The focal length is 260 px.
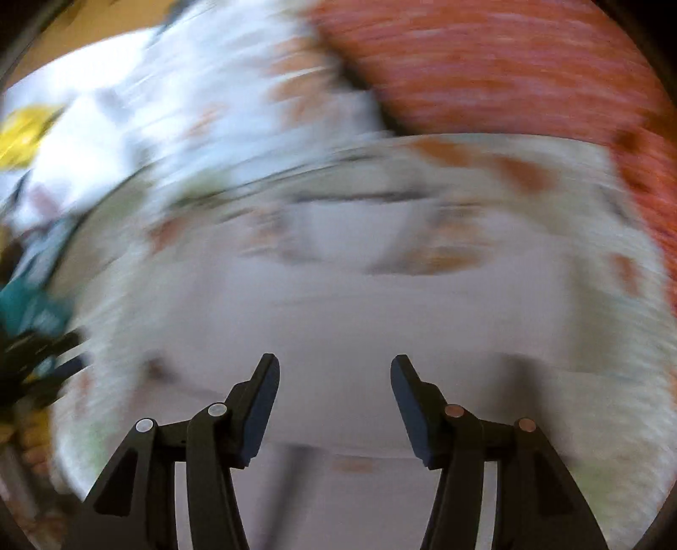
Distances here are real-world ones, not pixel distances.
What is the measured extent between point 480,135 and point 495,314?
1.023ft

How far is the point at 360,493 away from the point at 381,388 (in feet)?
0.254

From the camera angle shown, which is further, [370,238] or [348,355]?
[370,238]

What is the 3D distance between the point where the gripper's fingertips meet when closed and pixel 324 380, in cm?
6.2

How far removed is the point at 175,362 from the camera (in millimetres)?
242

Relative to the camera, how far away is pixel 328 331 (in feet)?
0.668

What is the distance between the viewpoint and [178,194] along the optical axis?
1.264 ft

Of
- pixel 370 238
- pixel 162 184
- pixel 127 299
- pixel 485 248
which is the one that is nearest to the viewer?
pixel 485 248

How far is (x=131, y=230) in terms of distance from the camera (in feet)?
1.434

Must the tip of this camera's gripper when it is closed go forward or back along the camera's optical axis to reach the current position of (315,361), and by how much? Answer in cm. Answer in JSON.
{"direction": "forward", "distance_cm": 6.5}

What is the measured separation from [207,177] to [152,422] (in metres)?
0.394

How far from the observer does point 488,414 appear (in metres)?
0.137

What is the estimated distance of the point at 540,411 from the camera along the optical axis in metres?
0.124

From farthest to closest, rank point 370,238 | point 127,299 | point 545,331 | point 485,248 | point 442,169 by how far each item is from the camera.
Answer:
point 127,299 > point 442,169 > point 370,238 > point 485,248 > point 545,331

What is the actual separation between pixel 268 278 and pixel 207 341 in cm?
9.2

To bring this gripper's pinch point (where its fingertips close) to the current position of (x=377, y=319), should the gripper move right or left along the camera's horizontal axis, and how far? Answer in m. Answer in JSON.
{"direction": "right", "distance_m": 0.031}

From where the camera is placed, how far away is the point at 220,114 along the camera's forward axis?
0.287 metres

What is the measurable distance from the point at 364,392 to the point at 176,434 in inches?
5.14

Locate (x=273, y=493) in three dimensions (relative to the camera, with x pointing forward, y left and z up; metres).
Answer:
(0.146, 0.046, -0.151)

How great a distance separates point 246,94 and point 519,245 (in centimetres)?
37.4

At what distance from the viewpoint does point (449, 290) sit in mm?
192

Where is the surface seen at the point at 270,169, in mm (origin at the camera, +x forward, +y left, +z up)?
(343, 94, 176)

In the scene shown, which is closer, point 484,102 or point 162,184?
point 484,102

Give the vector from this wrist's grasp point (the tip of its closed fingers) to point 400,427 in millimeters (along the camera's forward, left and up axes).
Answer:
(22, -42, -54)

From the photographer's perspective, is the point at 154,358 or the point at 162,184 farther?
the point at 162,184

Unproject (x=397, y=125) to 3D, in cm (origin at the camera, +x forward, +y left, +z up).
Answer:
(35.9, -10.3, 27.1)

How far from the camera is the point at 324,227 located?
26.9 cm
